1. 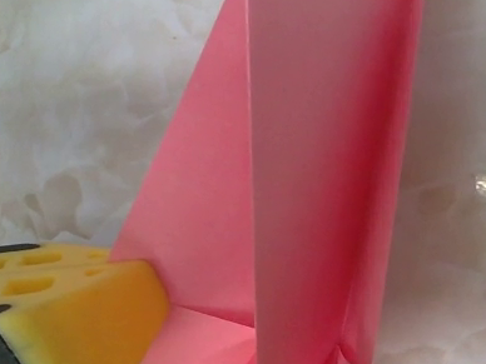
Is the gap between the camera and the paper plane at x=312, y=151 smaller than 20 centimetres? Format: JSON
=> {"answer": true}
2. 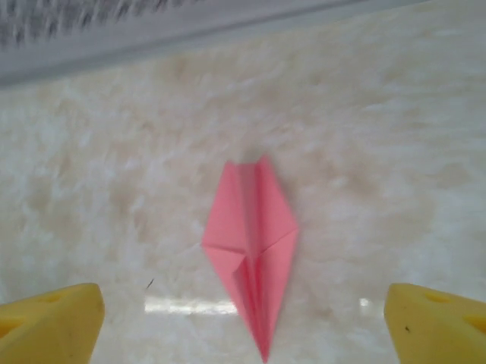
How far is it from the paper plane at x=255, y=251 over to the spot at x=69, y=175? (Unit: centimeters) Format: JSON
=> {"answer_cm": 27}
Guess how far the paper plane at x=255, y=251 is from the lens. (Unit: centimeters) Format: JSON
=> {"answer_cm": 31}
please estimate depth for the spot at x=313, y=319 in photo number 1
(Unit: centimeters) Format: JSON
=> {"answer_cm": 12}
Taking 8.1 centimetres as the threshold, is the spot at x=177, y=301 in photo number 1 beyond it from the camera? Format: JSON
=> {"answer": true}
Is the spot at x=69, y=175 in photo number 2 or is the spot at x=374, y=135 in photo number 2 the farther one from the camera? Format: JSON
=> {"answer": "spot at x=69, y=175 in photo number 2"}
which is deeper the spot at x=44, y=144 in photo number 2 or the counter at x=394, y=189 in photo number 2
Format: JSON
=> {"answer": "spot at x=44, y=144 in photo number 2"}
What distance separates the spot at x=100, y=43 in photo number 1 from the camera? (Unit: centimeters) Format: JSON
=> {"answer_cm": 19}
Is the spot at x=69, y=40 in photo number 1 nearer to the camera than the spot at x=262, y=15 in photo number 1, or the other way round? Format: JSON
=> {"answer": "spot at x=262, y=15 in photo number 1"}
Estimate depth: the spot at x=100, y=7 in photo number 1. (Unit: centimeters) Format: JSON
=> {"answer_cm": 18}
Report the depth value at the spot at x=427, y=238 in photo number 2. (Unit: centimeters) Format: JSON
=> {"answer_cm": 28}
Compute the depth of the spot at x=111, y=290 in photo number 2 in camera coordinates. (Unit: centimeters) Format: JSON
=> {"answer_cm": 34}
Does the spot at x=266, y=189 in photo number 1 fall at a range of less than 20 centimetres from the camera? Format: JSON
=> {"answer": true}
